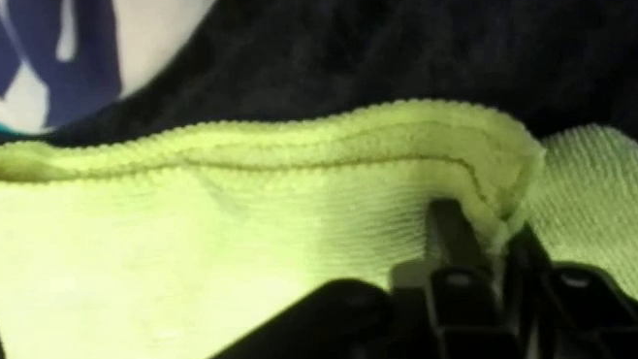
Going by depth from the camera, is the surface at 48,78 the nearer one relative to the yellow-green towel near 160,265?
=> Yes
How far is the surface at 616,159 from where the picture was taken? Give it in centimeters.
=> 15.8 centimeters
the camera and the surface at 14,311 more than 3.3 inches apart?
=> Yes
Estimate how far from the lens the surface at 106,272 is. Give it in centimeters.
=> 18.4 centimeters
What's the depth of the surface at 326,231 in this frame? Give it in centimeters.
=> 17.1 centimeters
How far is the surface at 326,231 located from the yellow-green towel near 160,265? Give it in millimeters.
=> 44 millimeters
